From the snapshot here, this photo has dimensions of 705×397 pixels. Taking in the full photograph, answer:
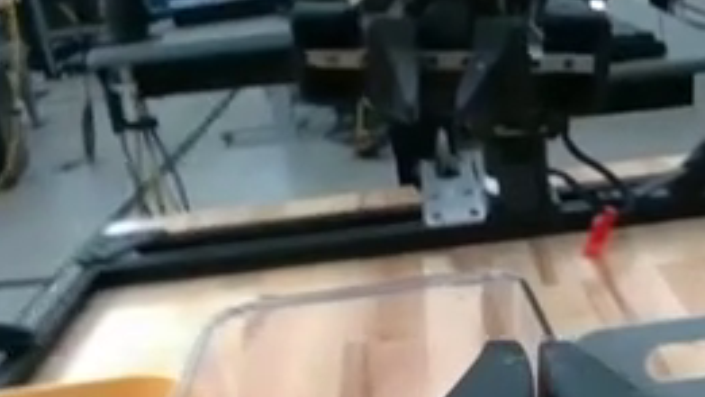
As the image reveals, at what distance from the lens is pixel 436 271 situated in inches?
27.22

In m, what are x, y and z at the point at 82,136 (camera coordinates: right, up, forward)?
(-1.450, 0.335, 4.974)

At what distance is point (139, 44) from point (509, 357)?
1093 mm

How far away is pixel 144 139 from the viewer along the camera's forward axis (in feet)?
3.994

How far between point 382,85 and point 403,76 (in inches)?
1.04

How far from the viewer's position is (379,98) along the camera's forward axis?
51.4cm

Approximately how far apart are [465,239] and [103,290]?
0.305 m

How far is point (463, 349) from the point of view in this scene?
0.564m

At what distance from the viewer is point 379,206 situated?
2.690ft

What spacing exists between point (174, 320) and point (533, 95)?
13.11 inches

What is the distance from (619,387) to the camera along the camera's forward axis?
8.6 cm

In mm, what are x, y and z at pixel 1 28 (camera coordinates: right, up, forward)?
(-1875, 916, 4990)

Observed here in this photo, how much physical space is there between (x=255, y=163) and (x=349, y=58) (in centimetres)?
372.9

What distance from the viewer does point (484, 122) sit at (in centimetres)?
47.2

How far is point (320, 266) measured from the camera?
0.740 meters

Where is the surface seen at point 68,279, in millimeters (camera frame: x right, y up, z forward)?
(-229, -67, 745)

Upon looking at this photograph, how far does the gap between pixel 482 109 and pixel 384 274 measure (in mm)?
265

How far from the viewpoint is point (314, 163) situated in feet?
13.391
